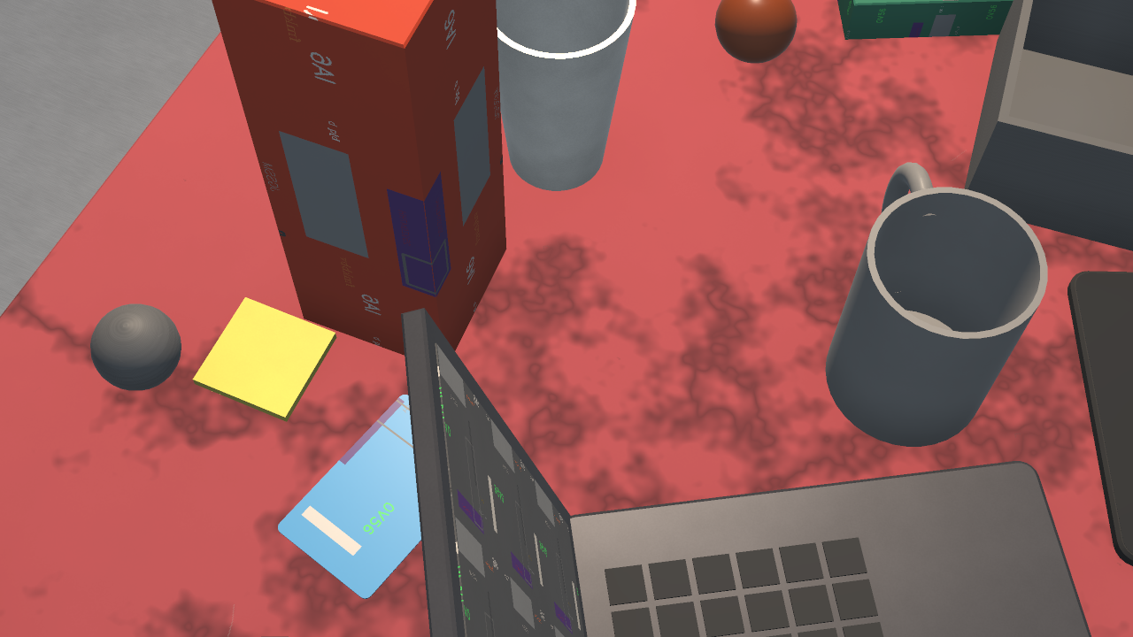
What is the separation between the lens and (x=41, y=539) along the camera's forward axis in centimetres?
62.8

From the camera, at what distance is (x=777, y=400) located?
0.67 meters

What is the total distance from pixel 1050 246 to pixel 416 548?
13.60 inches

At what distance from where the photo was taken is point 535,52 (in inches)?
24.54

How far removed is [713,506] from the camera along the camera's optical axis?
0.63 metres

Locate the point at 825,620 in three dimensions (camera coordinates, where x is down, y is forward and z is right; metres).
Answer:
(0.127, 0.601, 0.108)

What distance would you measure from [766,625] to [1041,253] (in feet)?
0.63

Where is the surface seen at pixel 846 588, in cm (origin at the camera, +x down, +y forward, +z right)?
(11.5, 60.8, 11.9)

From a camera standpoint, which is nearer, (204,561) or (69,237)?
(204,561)

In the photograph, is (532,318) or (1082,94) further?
(1082,94)

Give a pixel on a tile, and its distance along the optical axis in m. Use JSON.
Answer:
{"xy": [265, 358], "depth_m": 0.669}

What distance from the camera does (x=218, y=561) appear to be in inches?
24.57

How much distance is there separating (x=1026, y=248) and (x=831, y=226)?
5.24 inches

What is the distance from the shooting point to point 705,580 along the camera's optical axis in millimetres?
609

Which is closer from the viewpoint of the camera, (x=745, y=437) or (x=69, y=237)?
(x=745, y=437)

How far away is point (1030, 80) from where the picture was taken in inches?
29.98

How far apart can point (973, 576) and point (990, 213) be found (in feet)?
0.51

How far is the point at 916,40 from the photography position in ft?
2.56
